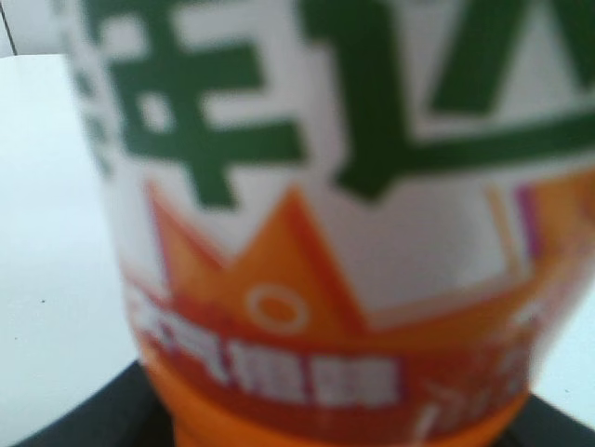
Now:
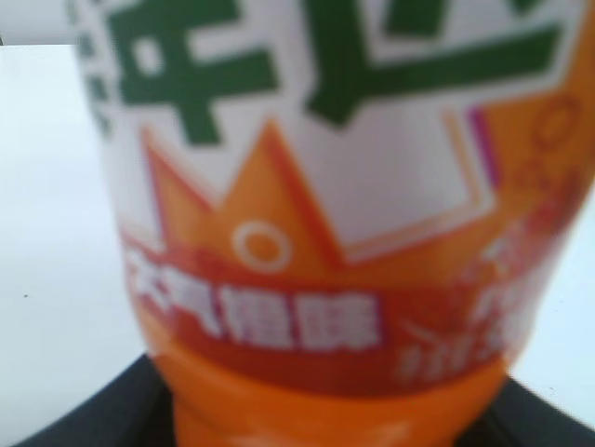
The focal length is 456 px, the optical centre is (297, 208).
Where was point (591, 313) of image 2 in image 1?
out of view
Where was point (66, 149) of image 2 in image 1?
[80, 157]
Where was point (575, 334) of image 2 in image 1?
[587, 338]
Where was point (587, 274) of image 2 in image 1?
out of view
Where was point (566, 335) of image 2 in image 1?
[579, 339]
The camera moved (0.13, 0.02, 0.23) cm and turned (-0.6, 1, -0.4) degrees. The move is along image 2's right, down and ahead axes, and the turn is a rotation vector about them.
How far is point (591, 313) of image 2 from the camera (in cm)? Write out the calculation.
In image 1: out of view, so can't triangulate
Estimated depth ≈ 18.5 cm
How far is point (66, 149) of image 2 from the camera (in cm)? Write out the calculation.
In image 1: (80, 157)
Lens distortion: small
Corrected for the turn = (80, 157) rotated by (0.6, -1, 0.4) degrees = (70, 150)
Shift in x = 70 - 66 = 4 px, too small to triangulate
Estimated depth ≈ 29.5 cm
